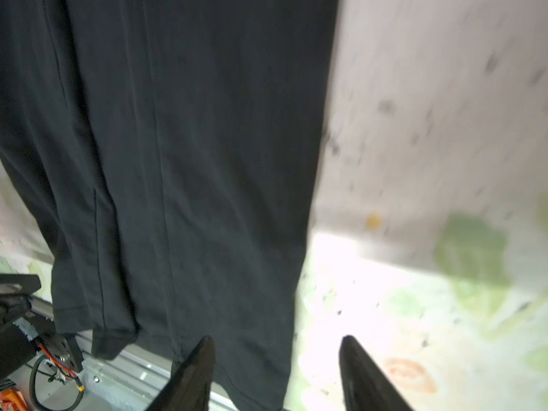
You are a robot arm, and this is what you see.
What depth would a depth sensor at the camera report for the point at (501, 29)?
8.2 centimetres
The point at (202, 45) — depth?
11.6 centimetres
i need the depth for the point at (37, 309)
31.9 centimetres
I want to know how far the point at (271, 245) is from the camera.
13.7 centimetres
